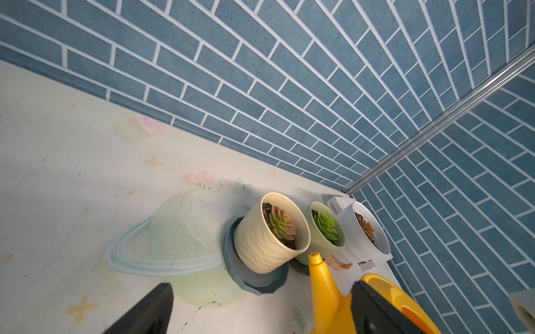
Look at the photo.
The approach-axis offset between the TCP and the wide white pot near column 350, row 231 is 25.9 centimeters.
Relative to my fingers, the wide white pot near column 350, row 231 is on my right.
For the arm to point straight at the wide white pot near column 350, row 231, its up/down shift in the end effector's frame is 19.8 centimeters down.
